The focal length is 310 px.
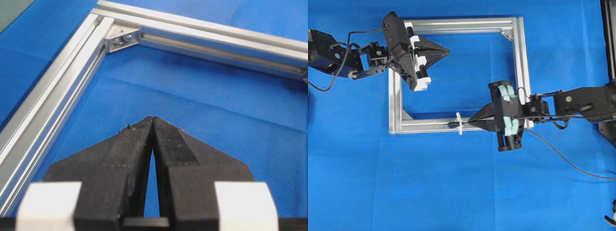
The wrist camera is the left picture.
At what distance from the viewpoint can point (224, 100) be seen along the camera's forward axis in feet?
0.99

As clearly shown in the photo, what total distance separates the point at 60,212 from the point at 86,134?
0.21 meters

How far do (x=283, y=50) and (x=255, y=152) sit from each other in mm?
115

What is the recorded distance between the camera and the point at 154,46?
336 millimetres

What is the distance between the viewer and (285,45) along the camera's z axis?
0.31 metres

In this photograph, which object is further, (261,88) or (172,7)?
(172,7)

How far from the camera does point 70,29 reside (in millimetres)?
356

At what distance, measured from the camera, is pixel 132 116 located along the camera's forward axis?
11.07 inches

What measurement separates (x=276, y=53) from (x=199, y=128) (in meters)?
0.12

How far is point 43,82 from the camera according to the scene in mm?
258

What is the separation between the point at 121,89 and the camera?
0.987 feet

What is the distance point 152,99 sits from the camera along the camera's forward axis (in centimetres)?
29.5

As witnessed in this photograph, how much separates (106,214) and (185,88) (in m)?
0.26

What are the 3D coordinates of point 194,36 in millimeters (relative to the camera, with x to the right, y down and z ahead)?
(47, -78, 311)

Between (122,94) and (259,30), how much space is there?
0.657 feet

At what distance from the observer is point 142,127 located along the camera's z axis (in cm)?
12.9

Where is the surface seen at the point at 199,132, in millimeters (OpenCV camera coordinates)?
(46, 17, 275)

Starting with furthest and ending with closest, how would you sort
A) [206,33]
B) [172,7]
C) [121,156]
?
[172,7], [206,33], [121,156]

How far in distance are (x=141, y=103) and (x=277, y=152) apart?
13.0 cm

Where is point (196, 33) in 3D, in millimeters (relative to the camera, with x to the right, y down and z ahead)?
(49, -81, 312)

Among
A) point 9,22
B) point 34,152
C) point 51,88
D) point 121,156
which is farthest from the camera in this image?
point 9,22

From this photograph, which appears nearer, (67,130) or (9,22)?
(67,130)

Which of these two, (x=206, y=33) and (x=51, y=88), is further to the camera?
(x=206, y=33)
